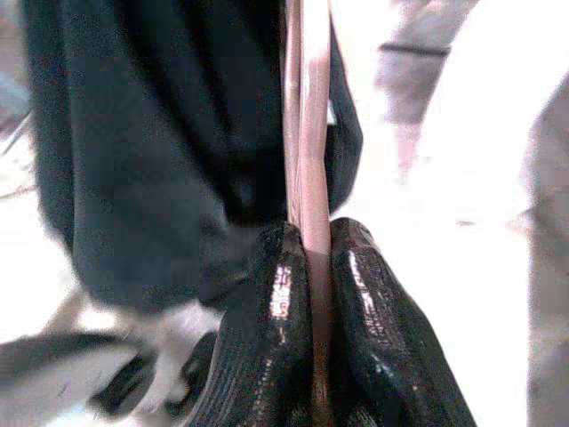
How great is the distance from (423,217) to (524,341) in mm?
328

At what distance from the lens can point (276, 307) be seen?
6.1cm

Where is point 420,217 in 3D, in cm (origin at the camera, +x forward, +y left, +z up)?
(87.9, -33.4, -1.7)

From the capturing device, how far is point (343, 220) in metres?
0.082

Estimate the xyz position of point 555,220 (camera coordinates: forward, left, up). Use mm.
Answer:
(837, -633, -22)

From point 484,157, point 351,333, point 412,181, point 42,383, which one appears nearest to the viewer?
point 351,333

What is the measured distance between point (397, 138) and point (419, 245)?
0.314 metres

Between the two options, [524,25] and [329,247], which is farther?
[524,25]

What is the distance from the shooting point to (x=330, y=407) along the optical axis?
6.5cm

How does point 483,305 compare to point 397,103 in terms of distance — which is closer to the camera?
point 483,305

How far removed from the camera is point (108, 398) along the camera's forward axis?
426 mm

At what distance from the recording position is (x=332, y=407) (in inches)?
2.56

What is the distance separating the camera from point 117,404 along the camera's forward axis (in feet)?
1.430

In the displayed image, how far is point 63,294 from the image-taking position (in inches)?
36.69

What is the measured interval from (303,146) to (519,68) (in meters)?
0.538

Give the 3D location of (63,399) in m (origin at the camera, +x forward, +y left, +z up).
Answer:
(0.360, 0.221, -0.189)

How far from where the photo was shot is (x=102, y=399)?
42.0cm

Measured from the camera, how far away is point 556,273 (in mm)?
793

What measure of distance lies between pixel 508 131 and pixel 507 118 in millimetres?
21

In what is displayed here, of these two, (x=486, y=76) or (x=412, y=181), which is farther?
(x=412, y=181)

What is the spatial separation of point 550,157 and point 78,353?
1.063 metres

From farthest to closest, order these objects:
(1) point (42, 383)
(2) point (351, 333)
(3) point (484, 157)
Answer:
(3) point (484, 157), (1) point (42, 383), (2) point (351, 333)

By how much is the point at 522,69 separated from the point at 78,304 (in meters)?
1.024
